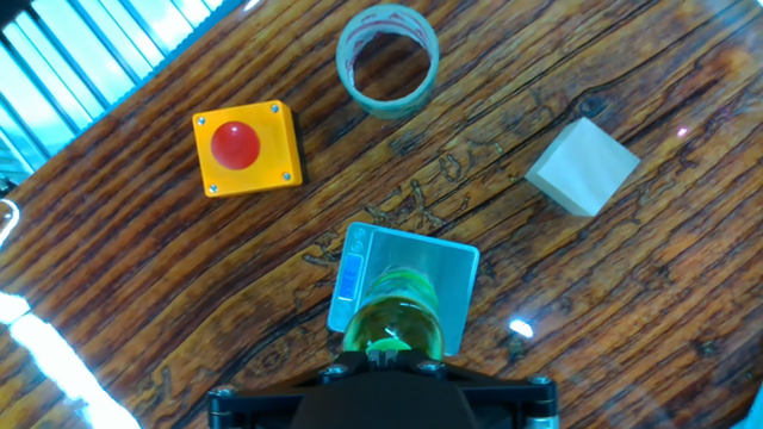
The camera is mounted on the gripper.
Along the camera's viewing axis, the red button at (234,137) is 43.3 centimetres out.
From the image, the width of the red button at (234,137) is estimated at 3.7 centimetres.
